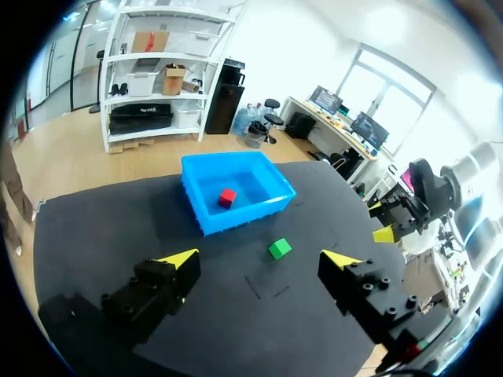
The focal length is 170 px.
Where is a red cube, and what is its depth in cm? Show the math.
Pixel: (226, 198)
Edge pixels: (222, 207), (231, 189)
Span in pixels = sqrt((231 - 222)^2 + (207 - 189)^2) = 20 px
Actual span: about 4.4 cm
Distance = focal length * actual span / span in pixels = 170 * 4.4 / 20 = 37.4 cm
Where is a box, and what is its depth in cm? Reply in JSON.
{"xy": [205, 211], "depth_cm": 25.8}
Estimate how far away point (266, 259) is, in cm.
31.6
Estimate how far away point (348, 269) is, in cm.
7.0
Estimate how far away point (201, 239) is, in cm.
29.4
